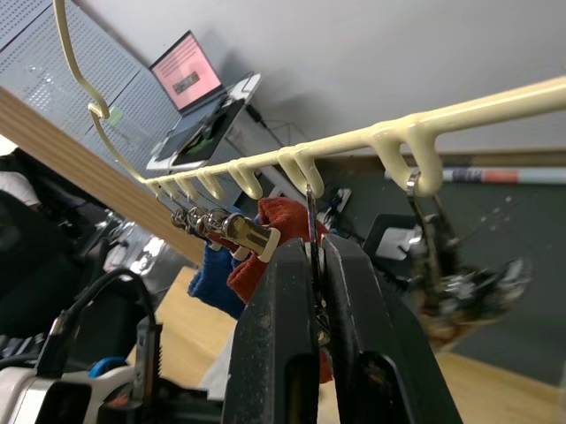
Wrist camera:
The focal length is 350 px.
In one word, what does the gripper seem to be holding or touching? Clip
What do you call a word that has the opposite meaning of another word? A word with the opposite meaning is called an antonym.
Camera distance of pixel (73, 330), in inches? Roughly is fine. approx. 7 inches
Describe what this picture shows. A dark gripper reaches toward a cream-coloured hanger with metal clips, with red and blue cloth items behind it and a laptop on a table in the background.
Please report the distance between the lens and pixel (154, 232). Use inches. Roughly is fine. approx. 21 inches
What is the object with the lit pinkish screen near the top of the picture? It is an open laptop.
What depth would a depth sensor at the camera report for the laptop seen at (189, 73), in inches? Roughly is fine. approx. 52 inches
